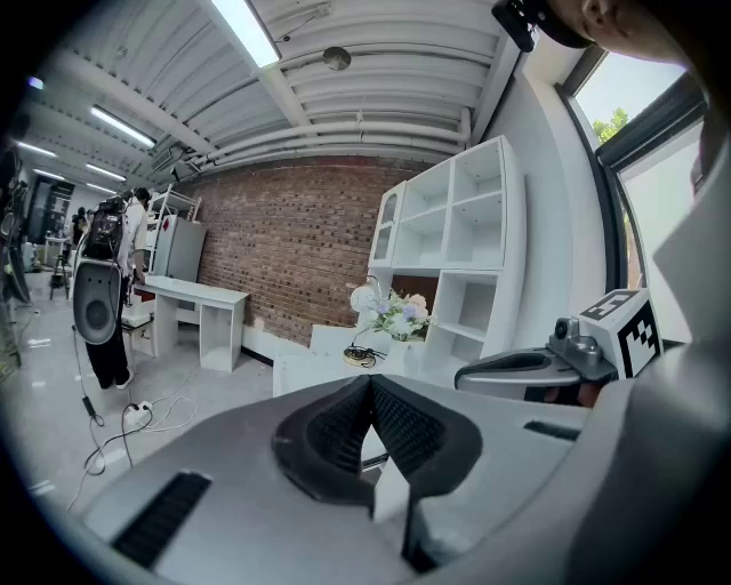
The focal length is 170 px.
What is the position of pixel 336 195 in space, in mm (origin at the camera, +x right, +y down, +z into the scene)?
(-335, -1031, 1729)

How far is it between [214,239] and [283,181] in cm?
137.8

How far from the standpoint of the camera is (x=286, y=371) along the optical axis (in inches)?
29.51

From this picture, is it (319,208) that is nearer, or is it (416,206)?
(416,206)

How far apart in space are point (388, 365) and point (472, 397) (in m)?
0.529

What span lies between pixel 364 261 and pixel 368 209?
542 mm

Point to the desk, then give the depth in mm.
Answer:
[331,344], 932 mm

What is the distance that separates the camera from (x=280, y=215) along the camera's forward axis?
1830mm

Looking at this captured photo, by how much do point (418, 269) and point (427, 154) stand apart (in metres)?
1.420

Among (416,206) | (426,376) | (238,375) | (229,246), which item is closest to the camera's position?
(426,376)

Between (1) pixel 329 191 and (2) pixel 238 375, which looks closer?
(2) pixel 238 375

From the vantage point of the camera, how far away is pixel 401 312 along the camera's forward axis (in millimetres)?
527

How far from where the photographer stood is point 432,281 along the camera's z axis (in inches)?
59.10

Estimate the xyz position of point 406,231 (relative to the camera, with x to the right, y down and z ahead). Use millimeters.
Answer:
(275, -420, 1173)

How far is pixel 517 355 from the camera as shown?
145mm

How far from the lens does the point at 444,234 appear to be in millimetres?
792

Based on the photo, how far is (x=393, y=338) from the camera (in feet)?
1.776

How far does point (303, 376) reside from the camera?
75.5 cm
